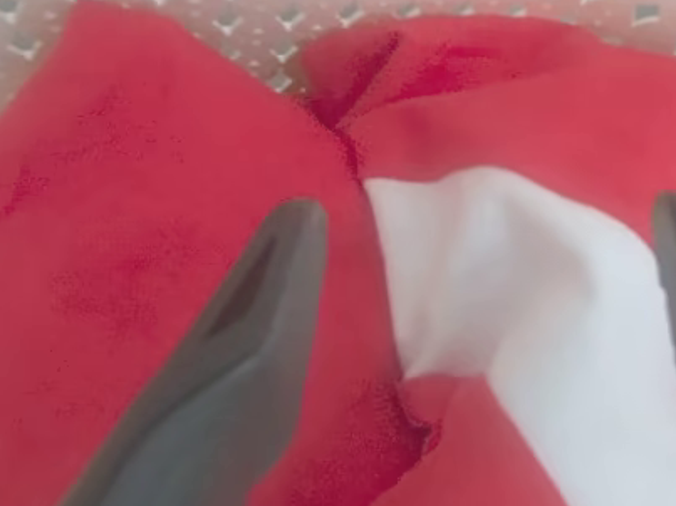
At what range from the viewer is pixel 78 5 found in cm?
17.7

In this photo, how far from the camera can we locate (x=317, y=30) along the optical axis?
194 millimetres

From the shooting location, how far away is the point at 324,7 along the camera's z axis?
18.8 cm

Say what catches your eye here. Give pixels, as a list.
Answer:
- clothing [104,258]

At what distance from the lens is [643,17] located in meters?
0.165
